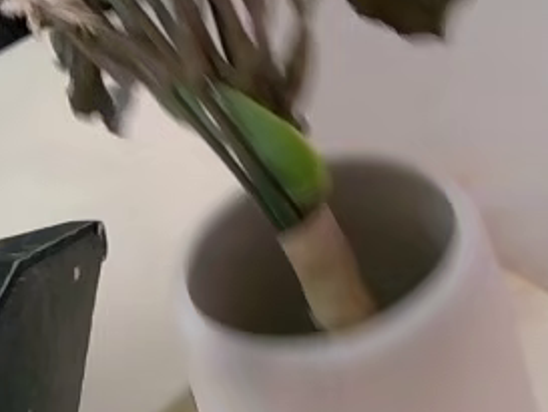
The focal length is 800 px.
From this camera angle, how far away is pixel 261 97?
0.463 feet

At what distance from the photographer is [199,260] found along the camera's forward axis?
15.7 centimetres

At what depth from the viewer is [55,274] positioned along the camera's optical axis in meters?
0.086

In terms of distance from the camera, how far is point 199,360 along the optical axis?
0.151 metres

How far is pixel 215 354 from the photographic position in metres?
0.142

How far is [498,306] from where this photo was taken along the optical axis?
14.8 centimetres

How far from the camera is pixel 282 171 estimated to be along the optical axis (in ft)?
0.478

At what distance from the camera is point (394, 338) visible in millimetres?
125

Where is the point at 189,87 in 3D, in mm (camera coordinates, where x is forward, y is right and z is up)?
(136, -14, 21)

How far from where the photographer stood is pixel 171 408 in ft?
0.984
